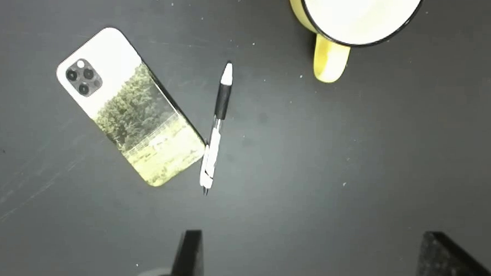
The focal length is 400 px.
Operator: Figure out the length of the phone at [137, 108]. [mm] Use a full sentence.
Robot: The span of the phone at [137, 108] along its longest direction is 150 millimeters.
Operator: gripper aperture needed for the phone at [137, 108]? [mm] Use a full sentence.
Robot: To grasp the phone at [137, 108], the gripper must open about 76 millimeters.
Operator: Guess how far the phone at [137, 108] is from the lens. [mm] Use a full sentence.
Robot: From the look of it, the phone at [137, 108] is 395 millimeters from the camera.
